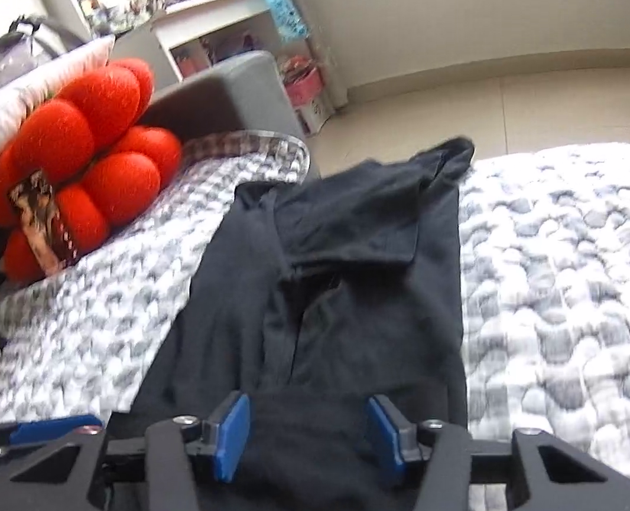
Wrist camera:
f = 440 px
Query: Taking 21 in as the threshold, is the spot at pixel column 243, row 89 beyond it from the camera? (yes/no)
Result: yes
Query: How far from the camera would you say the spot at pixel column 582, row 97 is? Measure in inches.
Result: 55 in
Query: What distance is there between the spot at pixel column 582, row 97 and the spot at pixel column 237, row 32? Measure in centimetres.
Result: 152 cm
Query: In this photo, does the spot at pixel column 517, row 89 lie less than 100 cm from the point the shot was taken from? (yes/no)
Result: no
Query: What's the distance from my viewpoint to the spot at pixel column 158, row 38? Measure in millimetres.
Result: 1141 mm
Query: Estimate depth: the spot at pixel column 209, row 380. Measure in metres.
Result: 0.25 m
